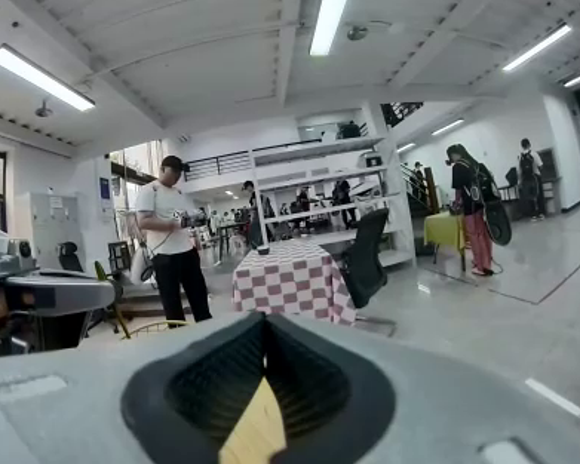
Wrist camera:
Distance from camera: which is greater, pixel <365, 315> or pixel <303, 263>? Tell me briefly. For pixel <365, 315> versus pixel <303, 263>, the deeper object is pixel <365, 315>.
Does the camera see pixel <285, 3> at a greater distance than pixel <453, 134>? no
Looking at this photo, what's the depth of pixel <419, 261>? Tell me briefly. Seen from the camera, pixel <419, 261> lies at a depth of 3.31 metres.
